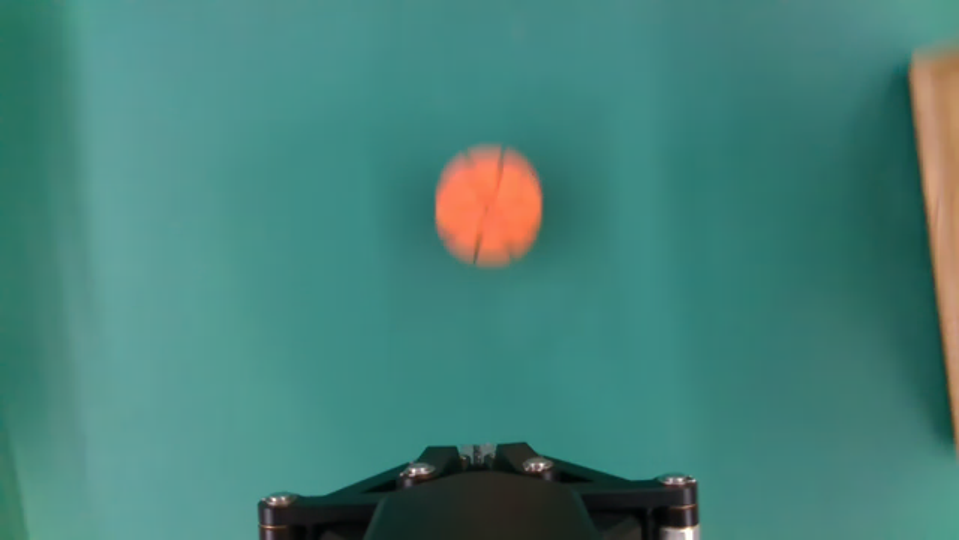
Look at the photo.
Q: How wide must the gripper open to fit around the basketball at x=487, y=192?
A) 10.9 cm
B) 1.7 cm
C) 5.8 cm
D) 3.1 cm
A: C)
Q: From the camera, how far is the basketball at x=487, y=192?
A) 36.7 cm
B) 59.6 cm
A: A)
